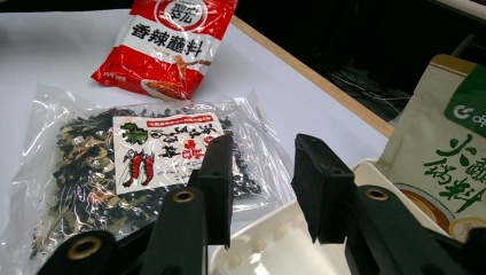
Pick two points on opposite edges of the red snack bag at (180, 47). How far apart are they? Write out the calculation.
True size ≈ 13.8 cm
Endpoints: (128, 20), (210, 64)
Size in pixels = √((210 − 128)² + (64 − 20)²) = 93 px
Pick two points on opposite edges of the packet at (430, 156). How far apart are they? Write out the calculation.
True size ≈ 14.0 cm
Endpoints: (430, 61), (430, 218)
Size in pixels = 218 − 61 = 157 px
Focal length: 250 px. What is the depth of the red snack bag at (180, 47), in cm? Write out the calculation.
Depth = focal length × true size ÷ size in pixels = 250 × 13.8 ÷ 93 = 37.1 cm
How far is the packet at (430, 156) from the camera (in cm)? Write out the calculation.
Depth = focal length × true size ÷ size in pixels = 250 × 14.0 ÷ 157 = 22.3 cm
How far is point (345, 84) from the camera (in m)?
1.89
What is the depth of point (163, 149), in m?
0.26
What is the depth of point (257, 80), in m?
0.44
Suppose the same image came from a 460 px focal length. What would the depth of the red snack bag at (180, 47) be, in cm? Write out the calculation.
Depth = focal length × true size ÷ size in pixels = 460 × 13.8 ÷ 93 = 68.3 cm
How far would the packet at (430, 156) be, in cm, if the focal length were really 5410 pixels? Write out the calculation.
Depth = focal length × true size ÷ size in pixels = 5410 × 14.0 ÷ 157 = 482.4 cm
